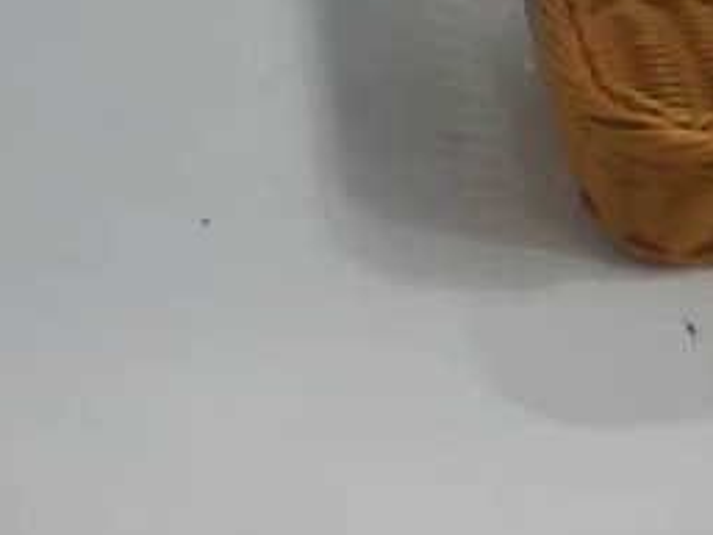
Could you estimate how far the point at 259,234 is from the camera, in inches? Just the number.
19.1

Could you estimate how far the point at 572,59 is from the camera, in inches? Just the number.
16.2

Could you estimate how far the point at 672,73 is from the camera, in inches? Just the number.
20.7

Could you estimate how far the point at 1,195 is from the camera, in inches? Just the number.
19.4

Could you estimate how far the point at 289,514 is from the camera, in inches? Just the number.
16.2

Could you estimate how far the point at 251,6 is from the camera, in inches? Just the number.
22.2

